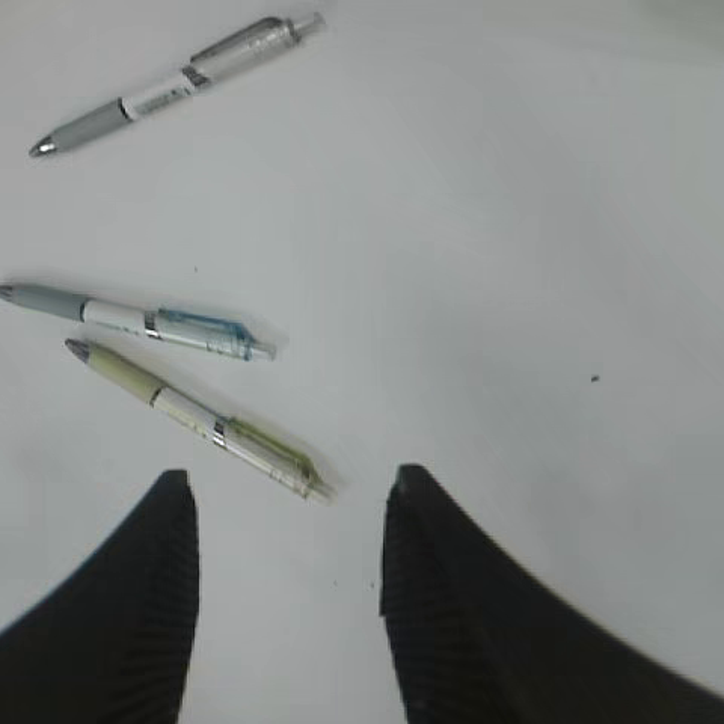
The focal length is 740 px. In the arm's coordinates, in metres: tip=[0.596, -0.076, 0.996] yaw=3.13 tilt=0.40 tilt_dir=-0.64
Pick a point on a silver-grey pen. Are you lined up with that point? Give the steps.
Silver-grey pen: at (267, 38)
Spot straight below the gripper: (431, 302)
Error right in the picture: about -0.074 m
Error up in the picture: about 0.109 m
Picture right, in the arm's axes = (cos(yaw), sin(yaw)) = (cos(3.13), sin(3.13)) = (-1.000, 0.012)
Picture up, in the arm's axes = (-sin(yaw), cos(yaw)) = (-0.012, -1.000)
Move = error right * picture right + error up * picture up = -0.074 * (-1.000, 0.012) + 0.109 * (-0.012, -1.000) = (0.073, -0.110) m
New position = tip + move = (0.596, -0.076) + (0.073, -0.110) = (0.669, -0.186) m
Distance to move = sqrt(0.073^2 + (-0.110)^2) = 0.132 m
Lined up (within 0.02 m)? 0.132 >= 0.02, so no
